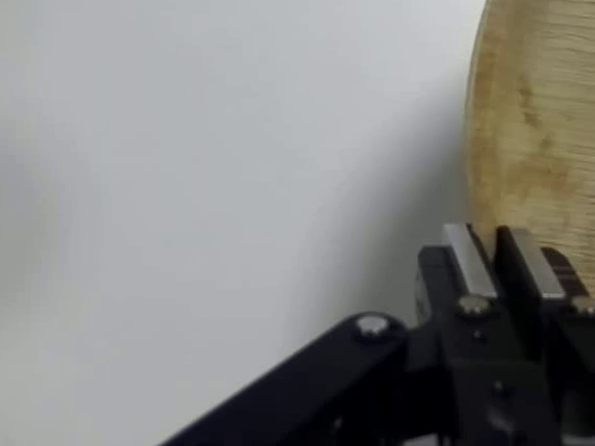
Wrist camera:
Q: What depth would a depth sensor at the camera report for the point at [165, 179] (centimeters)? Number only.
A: 26.5
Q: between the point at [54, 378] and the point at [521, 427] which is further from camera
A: point at [54, 378]
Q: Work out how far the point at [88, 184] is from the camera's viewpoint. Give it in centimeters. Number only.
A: 26.8
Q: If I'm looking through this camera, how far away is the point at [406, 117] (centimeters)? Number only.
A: 25.7
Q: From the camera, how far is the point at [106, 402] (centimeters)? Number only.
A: 26.0
